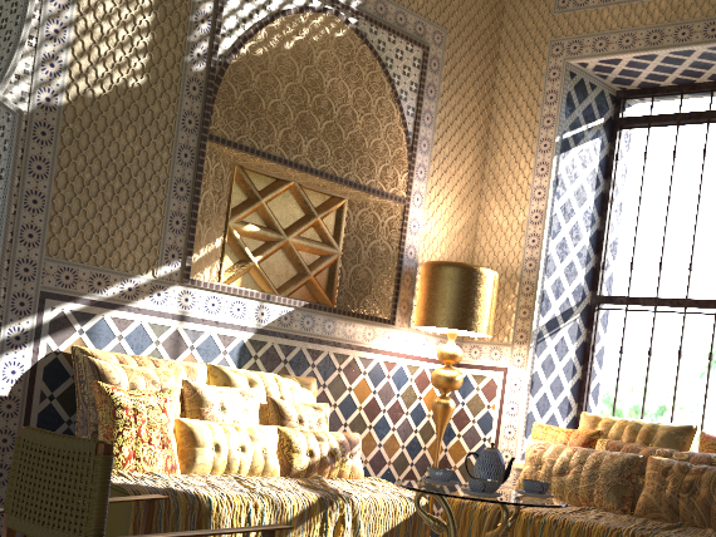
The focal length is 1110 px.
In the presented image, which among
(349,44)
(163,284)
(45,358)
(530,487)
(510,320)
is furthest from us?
(510,320)

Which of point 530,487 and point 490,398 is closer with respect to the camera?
point 530,487

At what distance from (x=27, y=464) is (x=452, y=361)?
6.22m

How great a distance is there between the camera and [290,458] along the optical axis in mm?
8624

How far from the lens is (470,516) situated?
9.22 metres

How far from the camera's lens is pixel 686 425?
9264 millimetres

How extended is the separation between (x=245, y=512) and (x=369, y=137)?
4.05 m

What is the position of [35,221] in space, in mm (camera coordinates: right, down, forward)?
(-2207, -307, 7975)

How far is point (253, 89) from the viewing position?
368 inches

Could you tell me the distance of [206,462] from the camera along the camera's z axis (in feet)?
26.2

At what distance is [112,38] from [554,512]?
16.1 feet

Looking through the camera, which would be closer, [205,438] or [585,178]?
[205,438]

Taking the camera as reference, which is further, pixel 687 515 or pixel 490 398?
pixel 490 398

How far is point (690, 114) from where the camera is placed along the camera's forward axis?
36.2 feet

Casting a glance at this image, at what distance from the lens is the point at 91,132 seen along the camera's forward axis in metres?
8.29

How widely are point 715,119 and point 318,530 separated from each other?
19.1ft

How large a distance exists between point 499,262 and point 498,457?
4501 mm

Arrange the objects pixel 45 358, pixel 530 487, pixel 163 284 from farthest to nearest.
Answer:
pixel 163 284
pixel 45 358
pixel 530 487

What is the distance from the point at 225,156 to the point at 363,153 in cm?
143

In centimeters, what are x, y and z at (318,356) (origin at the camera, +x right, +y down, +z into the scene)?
(-35, 78, 988)

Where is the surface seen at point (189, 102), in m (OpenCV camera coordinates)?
(-1.28, -1.26, 8.89)

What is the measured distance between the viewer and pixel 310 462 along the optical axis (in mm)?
8718

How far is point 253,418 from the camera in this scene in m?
8.63
